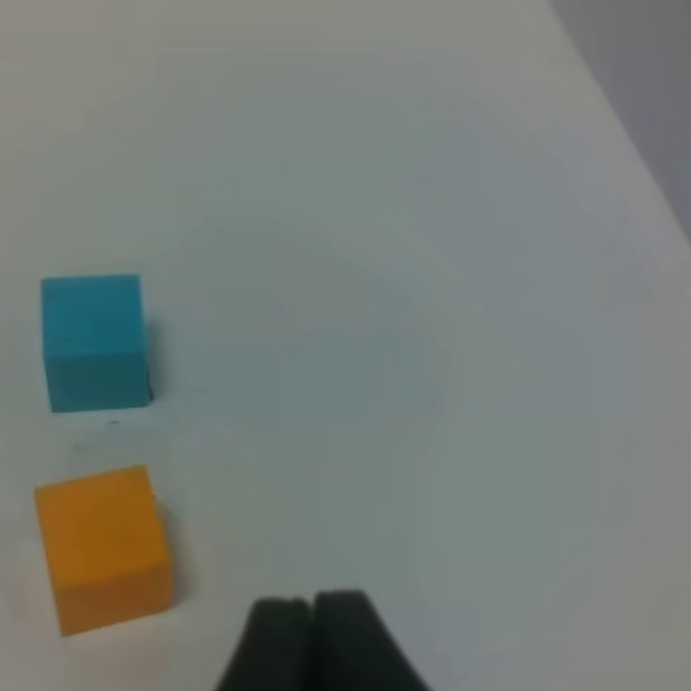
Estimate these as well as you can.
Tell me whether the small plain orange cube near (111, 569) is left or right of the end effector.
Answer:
left
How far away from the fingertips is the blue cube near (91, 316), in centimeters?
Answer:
31.4 cm
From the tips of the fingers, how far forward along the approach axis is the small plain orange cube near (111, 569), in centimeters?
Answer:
20.2 cm
